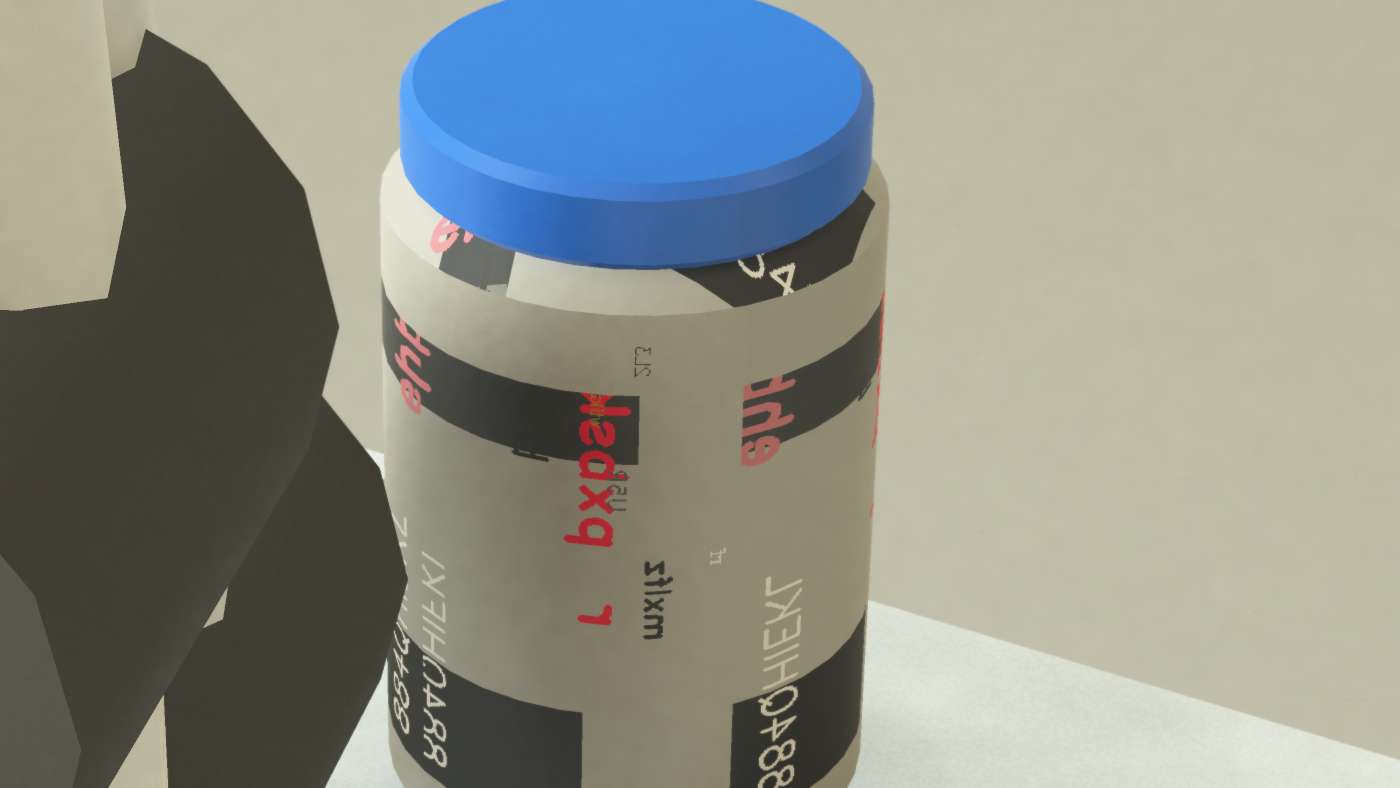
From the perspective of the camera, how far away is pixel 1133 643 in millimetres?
2306

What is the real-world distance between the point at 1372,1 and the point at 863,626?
237.8 centimetres

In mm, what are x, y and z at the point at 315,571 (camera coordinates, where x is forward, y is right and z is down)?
(593, -54, 25)

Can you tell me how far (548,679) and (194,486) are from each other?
0.209 metres

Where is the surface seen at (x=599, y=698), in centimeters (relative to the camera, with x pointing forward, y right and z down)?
(68.1, -1.6, 4.9)

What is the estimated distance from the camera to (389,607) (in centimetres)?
61.9

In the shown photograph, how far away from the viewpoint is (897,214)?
272.7cm

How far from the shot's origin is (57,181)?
457mm

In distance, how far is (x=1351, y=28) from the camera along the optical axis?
2.985 m

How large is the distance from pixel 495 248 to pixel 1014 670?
161mm

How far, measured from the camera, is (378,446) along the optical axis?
8.083ft

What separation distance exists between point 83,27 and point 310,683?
153 millimetres

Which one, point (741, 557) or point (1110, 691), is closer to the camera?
point (741, 557)

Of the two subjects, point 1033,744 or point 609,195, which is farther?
point 1033,744

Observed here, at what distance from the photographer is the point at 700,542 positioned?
2.189 feet

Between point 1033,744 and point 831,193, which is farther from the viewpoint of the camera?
point 1033,744

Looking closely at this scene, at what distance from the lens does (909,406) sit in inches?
99.15
